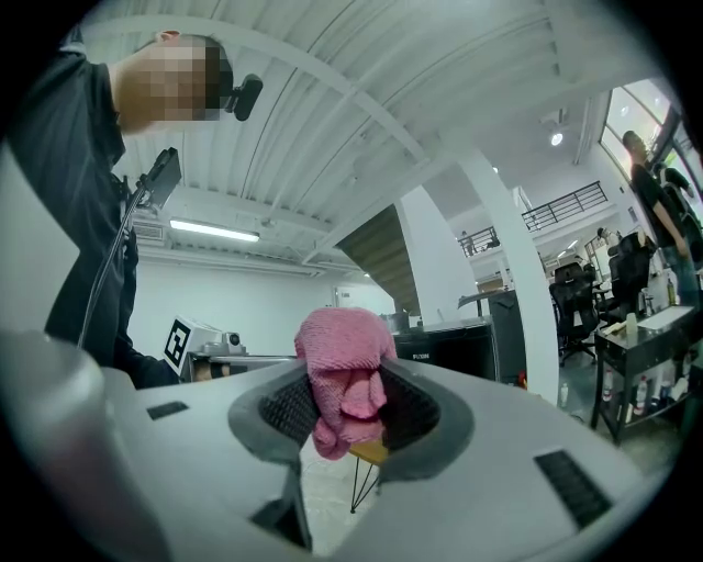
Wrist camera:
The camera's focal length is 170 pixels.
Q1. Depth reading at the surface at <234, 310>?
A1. 2.82 meters from the camera.

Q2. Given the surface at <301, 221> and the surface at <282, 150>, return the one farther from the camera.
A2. The surface at <301, 221> is the more distant one.

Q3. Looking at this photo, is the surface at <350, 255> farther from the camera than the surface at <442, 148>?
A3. yes

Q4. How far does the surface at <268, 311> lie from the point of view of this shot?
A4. 3.24 meters from the camera.

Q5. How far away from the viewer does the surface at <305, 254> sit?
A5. The camera is 3.34 meters from the surface at <305, 254>.

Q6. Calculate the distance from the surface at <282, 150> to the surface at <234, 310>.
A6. Estimated: 2.85 meters.

